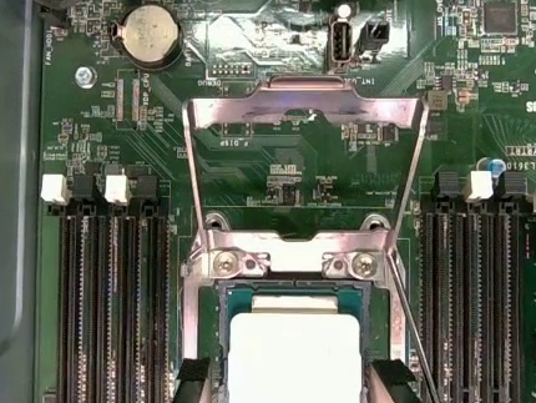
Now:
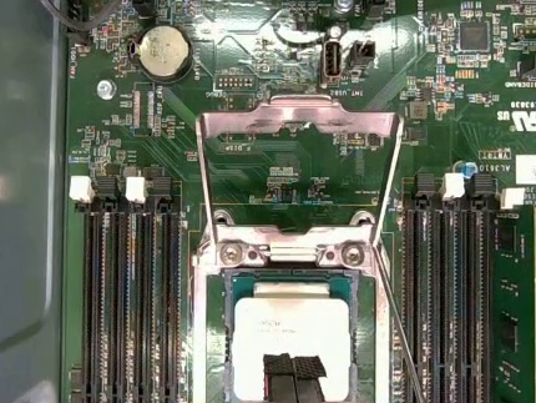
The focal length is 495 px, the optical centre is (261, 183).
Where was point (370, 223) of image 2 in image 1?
[384, 228]
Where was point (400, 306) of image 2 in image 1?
[418, 322]
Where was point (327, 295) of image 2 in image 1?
[335, 309]
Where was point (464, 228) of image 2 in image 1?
[490, 234]
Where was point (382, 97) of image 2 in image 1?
[395, 86]
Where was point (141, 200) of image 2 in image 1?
[123, 201]
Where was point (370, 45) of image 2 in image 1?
[384, 26]
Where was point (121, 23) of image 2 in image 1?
[103, 3]
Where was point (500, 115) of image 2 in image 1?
[529, 106]
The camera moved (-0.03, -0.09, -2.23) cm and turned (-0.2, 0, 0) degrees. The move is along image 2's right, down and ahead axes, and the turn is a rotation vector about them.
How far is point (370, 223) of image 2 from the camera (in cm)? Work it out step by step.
In image 1: (384, 228)
Lens distortion: small
With the camera's turn undone = (384, 228) rotated by (0.2, 0, 0) degrees = (384, 226)
Parallax in x = 384 − 370 = 14 px
Pixels from centre = 384 − 261 = 123 px
Depth = (focal length × move right − pixels from centre × move ahead) / parallax = (495 × (-0.03) − 123 × (-2.23)) / 14 = (-14.85 − (-274.29)) / 14 = 259.44 / 14 = 18.5 cm
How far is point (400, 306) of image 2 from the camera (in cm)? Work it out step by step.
In image 1: (418, 322)
Lens distortion: small
With the camera's turn undone = (418, 322) rotated by (0.2, 0, 0) degrees = (418, 320)
Parallax in x = 418 − 400 = 18 px
Pixels from centre = 418 − 261 = 157 px
Depth = (focal length × move right − pixels from centre × move ahead) / parallax = (495 × (-0.03) − 157 × (-2.23)) / 18 = (-14.85 − (-350.11)) / 18 = 335.26 / 18 = 18.6 cm
